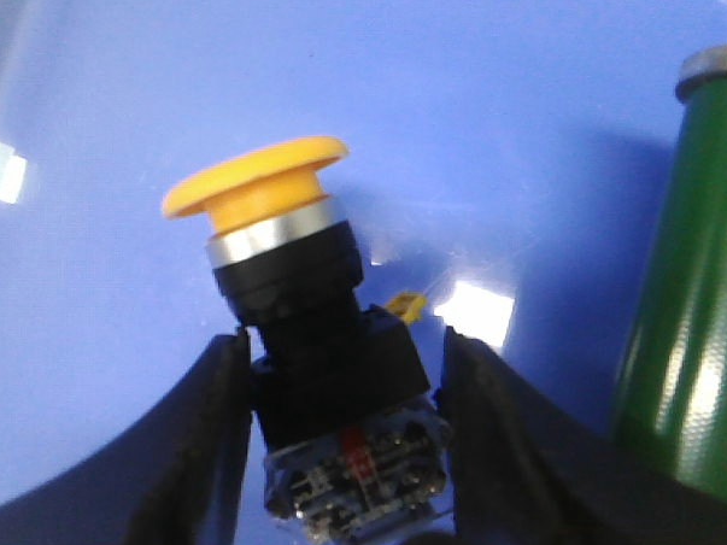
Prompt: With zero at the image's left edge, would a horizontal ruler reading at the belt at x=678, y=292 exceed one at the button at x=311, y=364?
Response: Yes.

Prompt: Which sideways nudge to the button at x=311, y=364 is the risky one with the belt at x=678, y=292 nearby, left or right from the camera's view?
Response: Right.

